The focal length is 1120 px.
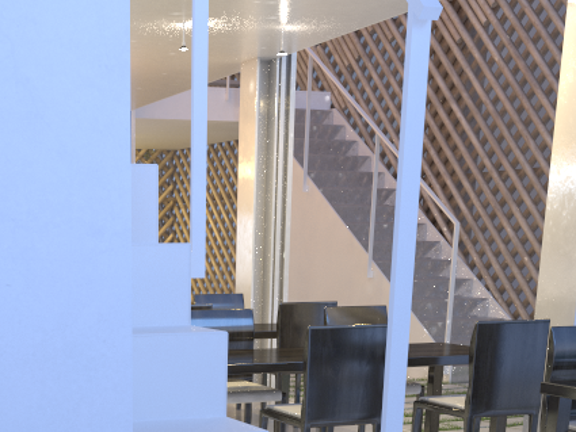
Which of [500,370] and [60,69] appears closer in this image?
[60,69]

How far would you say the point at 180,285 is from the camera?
134cm

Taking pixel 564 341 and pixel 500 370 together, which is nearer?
pixel 564 341

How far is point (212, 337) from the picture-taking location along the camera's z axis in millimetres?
1238

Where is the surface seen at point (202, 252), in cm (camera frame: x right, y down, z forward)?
(-10, 4, 137)

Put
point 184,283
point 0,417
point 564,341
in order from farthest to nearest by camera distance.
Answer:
point 564,341 > point 184,283 > point 0,417

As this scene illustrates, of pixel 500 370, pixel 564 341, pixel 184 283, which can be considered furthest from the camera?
pixel 500 370

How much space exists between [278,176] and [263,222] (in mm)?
179

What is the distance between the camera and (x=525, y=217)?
5.68 m

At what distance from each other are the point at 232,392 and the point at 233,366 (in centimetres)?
30

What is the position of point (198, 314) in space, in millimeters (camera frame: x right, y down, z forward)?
(-231, 248, 3061)

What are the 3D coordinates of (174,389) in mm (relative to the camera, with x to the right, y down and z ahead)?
(-118, 176, 1218)

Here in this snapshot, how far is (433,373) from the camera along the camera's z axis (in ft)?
10.5

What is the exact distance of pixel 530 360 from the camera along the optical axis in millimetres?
2661

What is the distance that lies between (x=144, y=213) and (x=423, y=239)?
4.76m

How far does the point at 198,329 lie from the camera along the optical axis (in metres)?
1.27

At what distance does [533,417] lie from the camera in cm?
267

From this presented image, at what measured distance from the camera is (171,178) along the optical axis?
865 cm

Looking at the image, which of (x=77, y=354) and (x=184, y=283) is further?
(x=184, y=283)

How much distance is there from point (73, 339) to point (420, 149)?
62 cm

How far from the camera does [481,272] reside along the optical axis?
5.79m

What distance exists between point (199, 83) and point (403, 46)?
16.9 ft

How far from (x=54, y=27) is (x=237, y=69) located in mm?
4481
